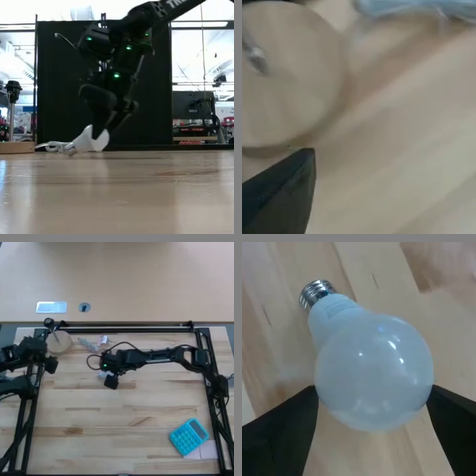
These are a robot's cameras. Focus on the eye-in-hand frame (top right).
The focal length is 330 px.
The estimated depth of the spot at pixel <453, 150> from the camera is 28.8 centimeters.
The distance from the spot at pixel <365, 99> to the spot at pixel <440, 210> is 11.8 centimeters.
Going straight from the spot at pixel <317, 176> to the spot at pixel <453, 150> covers 12.1 centimeters.
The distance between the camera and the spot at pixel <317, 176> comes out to 28.8 centimeters.
